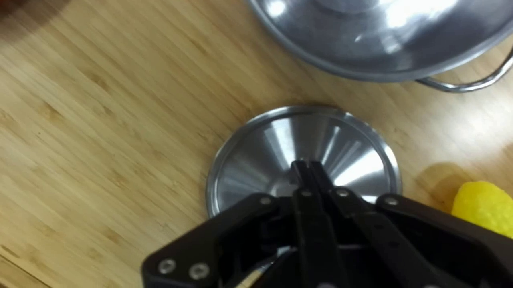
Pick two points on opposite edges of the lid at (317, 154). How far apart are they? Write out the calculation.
Actual span ≈ 10.6 cm
Endpoints: (212, 165), (390, 148)
Span in pixels = √((390 - 212)² + (165 - 148)²) = 179 px
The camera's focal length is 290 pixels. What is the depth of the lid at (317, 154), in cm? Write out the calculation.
Depth = focal length × actual span / span in pixels = 290 × 10.6 / 179 = 17.2 cm
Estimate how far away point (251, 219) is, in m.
0.11
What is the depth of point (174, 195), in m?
0.19
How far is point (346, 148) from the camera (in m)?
0.17
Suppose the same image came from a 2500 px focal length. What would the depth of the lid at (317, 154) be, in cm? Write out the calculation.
Depth = focal length × actual span / span in pixels = 2500 × 10.6 / 179 = 148.0 cm
